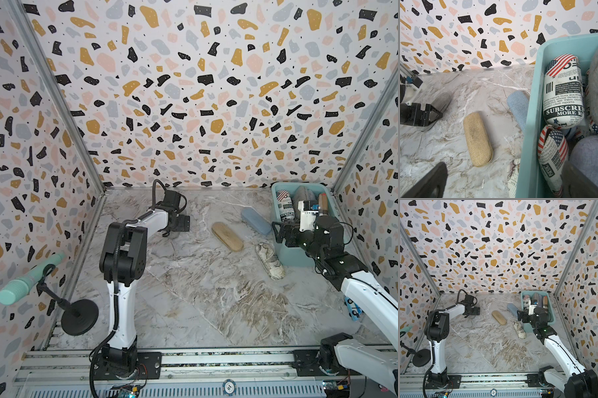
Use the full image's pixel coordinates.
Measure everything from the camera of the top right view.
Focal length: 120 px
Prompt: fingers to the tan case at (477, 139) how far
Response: 25.9 cm.

